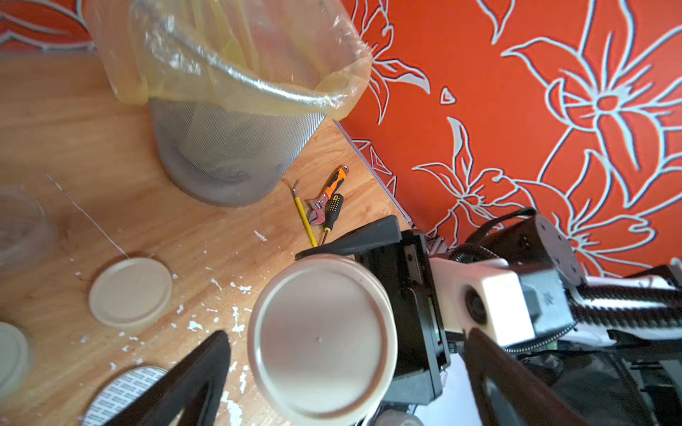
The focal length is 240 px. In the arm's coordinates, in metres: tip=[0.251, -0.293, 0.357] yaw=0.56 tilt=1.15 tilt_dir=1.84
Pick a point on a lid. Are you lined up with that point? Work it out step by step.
Lid: at (323, 340)
Spot straight below the gripper: (315, 347)
Offset right in the picture ≈ 0.003 m
Offset up in the picture ≈ 0.003 m
Picture right, in the arm's axes = (cos(yaw), sin(yaw)) = (cos(0.56), sin(0.56)) = (0.847, 0.531)
Picture up, in the arm's axes = (-sin(yaw), cos(yaw)) = (-0.531, 0.847)
Move = offset right * picture right + offset up * picture up = 0.003 * (0.847, 0.531) + 0.003 * (-0.531, 0.847) = (0.001, 0.004) m
New position = tip + move = (0.251, -0.293) + (0.001, 0.004) = (0.252, -0.289) m
Distance to move = sqrt(0.001^2 + 0.004^2) = 0.004 m
Lined up (within 0.02 m)? 0.004 < 0.02, so yes
